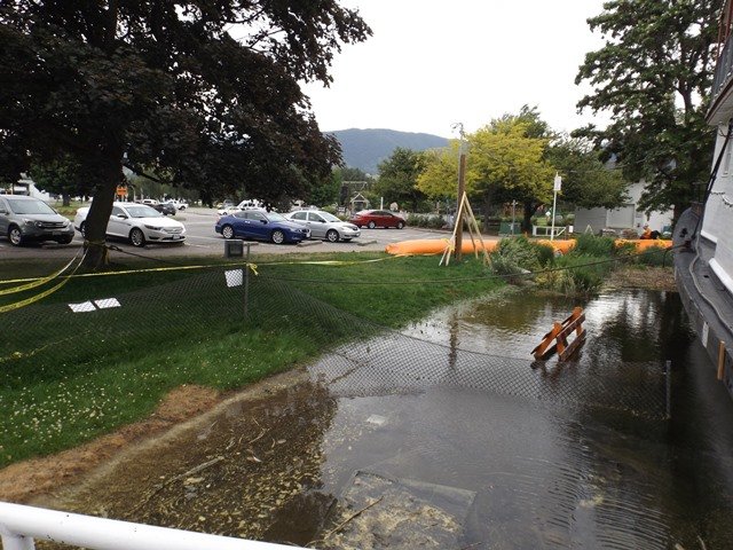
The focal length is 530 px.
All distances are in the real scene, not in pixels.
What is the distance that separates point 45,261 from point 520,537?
42.8 feet

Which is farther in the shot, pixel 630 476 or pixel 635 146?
pixel 635 146

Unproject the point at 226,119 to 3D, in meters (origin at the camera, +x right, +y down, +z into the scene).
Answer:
(-2.43, -2.69, 9.20)

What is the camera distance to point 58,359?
19.6 ft

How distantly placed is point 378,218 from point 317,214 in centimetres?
1229

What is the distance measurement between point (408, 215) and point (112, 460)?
40.0 metres

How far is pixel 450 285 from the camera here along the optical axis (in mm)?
12984

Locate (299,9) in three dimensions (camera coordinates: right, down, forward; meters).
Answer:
(-1.27, -5.01, 10.04)

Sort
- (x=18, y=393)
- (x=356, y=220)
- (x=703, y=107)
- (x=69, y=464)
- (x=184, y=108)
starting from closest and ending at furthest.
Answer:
(x=69, y=464) → (x=18, y=393) → (x=184, y=108) → (x=703, y=107) → (x=356, y=220)

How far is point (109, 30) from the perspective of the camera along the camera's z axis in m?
9.75

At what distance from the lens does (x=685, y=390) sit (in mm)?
6621

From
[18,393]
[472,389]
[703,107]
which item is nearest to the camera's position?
[18,393]

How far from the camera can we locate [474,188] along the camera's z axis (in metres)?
36.0

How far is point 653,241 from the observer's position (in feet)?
68.2

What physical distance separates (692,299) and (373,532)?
363 centimetres

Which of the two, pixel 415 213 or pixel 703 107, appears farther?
pixel 415 213

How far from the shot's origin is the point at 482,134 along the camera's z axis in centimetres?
3519

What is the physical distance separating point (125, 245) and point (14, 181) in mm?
9251

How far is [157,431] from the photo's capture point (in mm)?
4957

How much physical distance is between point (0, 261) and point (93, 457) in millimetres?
10741

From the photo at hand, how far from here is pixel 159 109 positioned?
25.0 ft

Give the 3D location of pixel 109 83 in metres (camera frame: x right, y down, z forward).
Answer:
(-3.37, -2.51, 6.96)

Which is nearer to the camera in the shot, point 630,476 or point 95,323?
point 630,476
